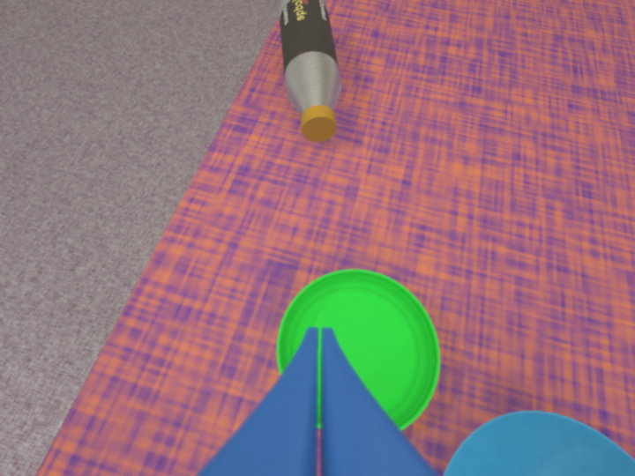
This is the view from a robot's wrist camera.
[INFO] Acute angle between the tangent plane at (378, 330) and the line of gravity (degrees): 90
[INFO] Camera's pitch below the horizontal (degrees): 65
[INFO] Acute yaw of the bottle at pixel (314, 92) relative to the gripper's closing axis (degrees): 83
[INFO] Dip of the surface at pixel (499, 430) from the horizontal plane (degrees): 46
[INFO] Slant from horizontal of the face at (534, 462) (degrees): 38
